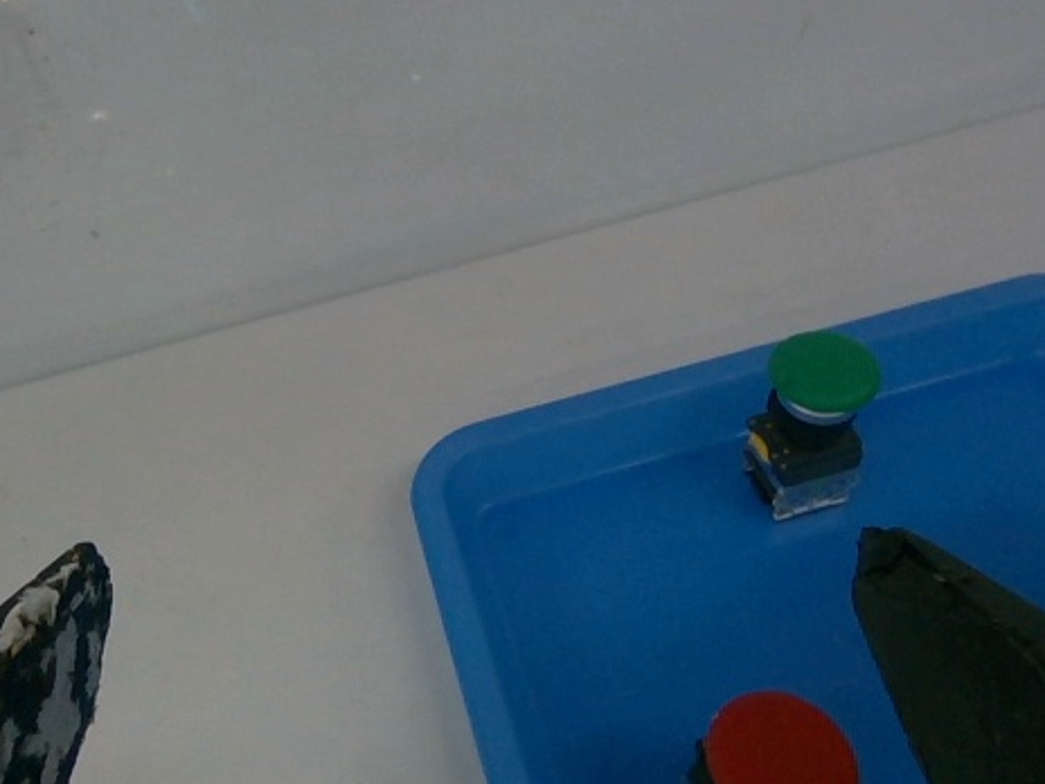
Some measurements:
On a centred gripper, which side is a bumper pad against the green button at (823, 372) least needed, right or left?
left
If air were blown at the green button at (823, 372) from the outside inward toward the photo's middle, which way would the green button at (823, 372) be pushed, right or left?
left
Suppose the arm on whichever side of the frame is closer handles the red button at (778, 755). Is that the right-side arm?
yes
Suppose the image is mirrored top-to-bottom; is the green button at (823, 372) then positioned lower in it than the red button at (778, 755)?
yes
